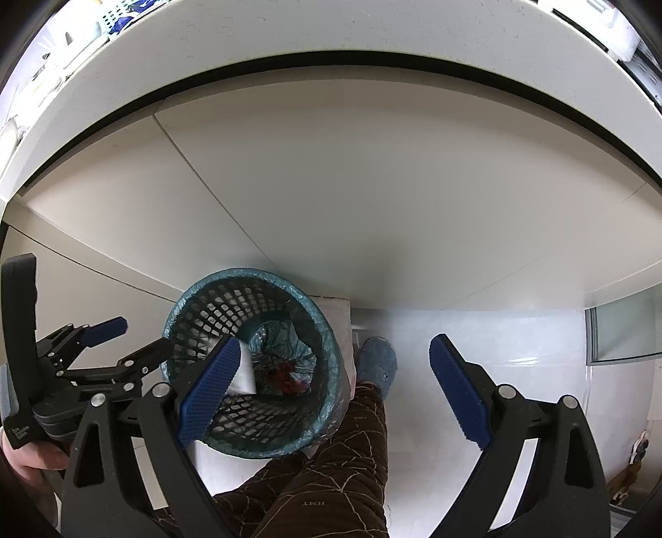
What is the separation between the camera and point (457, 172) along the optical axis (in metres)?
0.150

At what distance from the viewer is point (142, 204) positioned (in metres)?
0.210

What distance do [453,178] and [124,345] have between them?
746mm

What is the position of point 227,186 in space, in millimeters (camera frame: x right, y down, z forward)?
(-91, -69, 189)

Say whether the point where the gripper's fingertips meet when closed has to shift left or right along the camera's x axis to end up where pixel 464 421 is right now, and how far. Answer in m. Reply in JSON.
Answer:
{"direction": "right", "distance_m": 0.043}

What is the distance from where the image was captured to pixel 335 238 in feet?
0.906

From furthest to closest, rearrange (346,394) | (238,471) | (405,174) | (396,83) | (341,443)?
1. (238,471)
2. (341,443)
3. (346,394)
4. (405,174)
5. (396,83)

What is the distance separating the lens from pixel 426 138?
0.127 m

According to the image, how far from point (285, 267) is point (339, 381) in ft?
0.631

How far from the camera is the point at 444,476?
62.8 centimetres

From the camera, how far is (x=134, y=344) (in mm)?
501

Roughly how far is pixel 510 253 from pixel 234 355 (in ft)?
1.016

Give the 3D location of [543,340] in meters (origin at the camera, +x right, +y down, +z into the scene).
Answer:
(0.807, 0.277, 0.728)

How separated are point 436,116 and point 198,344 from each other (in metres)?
0.469

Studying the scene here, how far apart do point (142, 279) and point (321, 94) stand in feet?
2.263

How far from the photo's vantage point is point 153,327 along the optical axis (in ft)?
1.923

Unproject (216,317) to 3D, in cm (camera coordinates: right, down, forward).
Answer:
(-22.2, 8.7, 42.7)

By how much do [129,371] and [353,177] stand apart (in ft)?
0.681

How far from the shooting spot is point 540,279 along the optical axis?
34.2 centimetres

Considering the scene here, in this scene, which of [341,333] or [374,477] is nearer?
[374,477]

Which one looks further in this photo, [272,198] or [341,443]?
[341,443]

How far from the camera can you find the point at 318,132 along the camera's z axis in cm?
13.2

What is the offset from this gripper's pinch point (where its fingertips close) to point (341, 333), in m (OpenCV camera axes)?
(0.009, 0.107, 0.435)

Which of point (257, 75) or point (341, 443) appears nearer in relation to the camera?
point (257, 75)

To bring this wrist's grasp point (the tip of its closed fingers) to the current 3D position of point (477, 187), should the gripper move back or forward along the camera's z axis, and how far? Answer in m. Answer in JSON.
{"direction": "forward", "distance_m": 0.031}

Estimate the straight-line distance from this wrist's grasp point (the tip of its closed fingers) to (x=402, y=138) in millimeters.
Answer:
118

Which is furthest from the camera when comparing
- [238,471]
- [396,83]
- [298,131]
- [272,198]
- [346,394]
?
[238,471]
